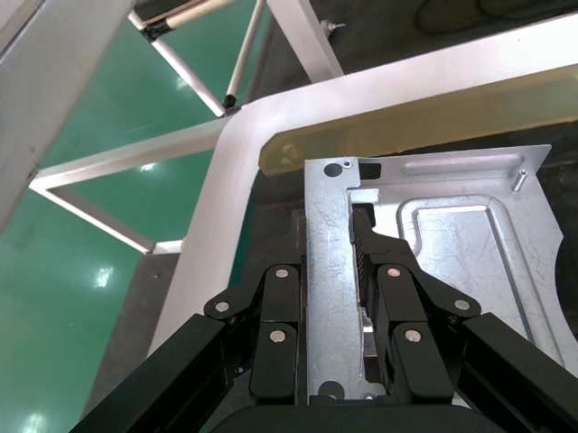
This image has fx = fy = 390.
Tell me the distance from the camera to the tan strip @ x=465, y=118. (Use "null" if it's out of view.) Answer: 0.244 metres.
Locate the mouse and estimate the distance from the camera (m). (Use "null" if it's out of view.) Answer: null
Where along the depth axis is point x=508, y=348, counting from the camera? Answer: 0.089 metres.
